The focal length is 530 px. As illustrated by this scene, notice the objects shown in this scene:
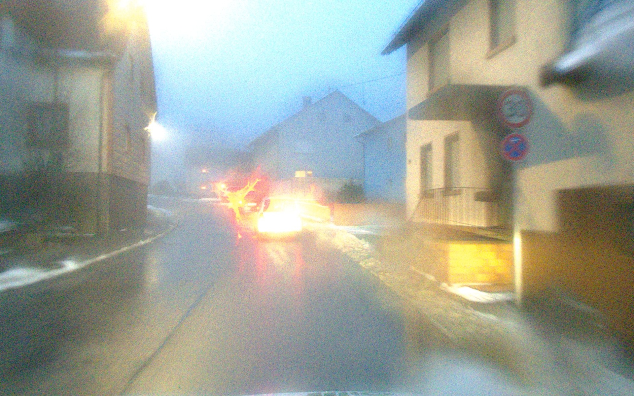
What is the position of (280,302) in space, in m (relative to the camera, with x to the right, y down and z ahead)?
(-0.61, 1.52, 7.89)

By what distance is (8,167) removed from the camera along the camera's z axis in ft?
57.1

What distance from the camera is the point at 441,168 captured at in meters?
13.4

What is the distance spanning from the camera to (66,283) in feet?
31.4

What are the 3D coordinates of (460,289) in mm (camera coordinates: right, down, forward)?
(2326, 1509, 8941)

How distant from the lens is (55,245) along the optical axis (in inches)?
568

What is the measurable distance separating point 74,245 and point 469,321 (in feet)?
40.2

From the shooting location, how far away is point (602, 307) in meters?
7.29

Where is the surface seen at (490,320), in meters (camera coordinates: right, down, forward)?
(2.06, 1.47, 6.55)

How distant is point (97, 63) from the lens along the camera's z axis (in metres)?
17.6

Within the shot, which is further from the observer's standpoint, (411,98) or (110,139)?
(110,139)

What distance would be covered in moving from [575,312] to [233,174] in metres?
51.6

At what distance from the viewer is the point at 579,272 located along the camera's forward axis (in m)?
7.76

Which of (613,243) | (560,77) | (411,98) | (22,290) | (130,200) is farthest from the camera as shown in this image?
(130,200)

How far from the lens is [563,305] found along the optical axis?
26.6 ft

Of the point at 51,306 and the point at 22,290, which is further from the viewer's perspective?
the point at 22,290

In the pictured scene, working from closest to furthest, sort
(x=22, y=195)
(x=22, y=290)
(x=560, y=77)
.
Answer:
(x=560, y=77)
(x=22, y=290)
(x=22, y=195)

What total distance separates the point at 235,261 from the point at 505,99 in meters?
7.08

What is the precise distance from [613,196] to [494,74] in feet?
13.6

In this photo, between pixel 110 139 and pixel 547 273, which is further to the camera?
pixel 110 139

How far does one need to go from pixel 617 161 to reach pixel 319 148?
140ft

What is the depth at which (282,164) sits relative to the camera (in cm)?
4837

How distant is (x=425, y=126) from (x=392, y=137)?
21.8 m
